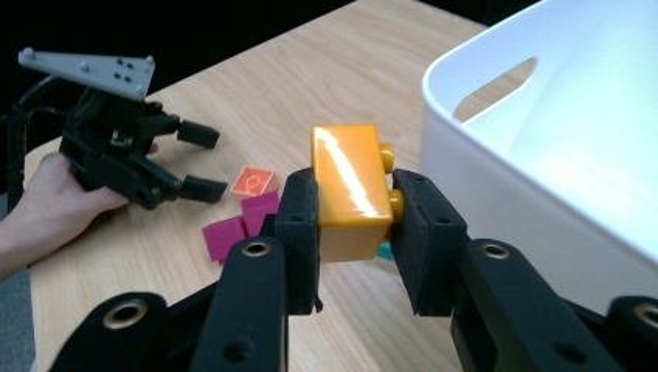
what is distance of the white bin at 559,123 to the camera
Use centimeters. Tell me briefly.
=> The white bin at 559,123 appears at a camera distance of 27.6 cm.
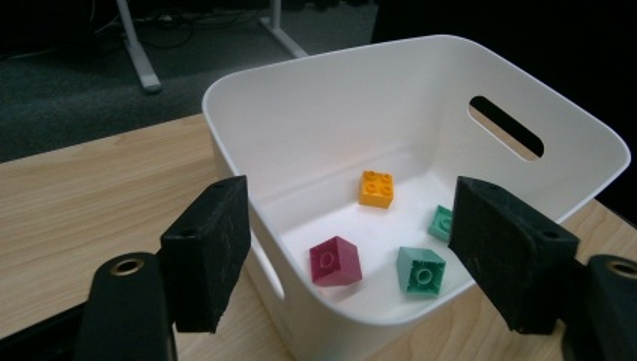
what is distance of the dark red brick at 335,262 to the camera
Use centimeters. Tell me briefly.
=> The dark red brick at 335,262 appears at a camera distance of 26.0 cm.
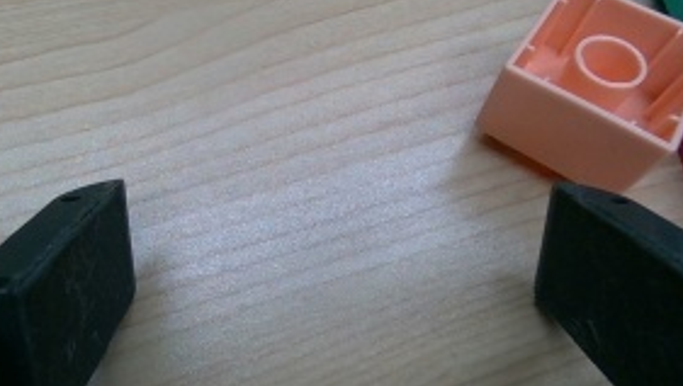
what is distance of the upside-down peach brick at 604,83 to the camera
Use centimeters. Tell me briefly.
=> The upside-down peach brick at 604,83 appears at a camera distance of 10.3 cm.
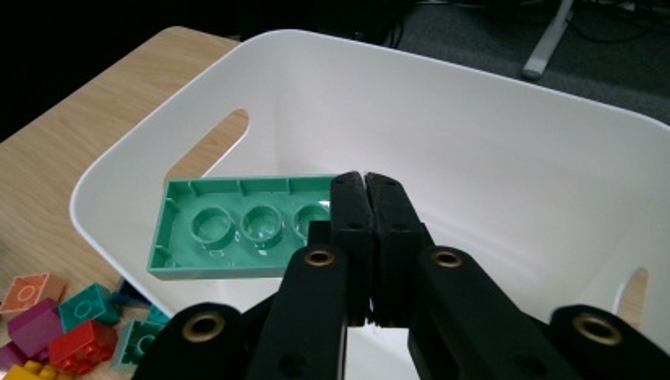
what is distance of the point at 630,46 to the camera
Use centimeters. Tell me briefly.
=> The point at 630,46 appears at a camera distance of 139.8 cm.
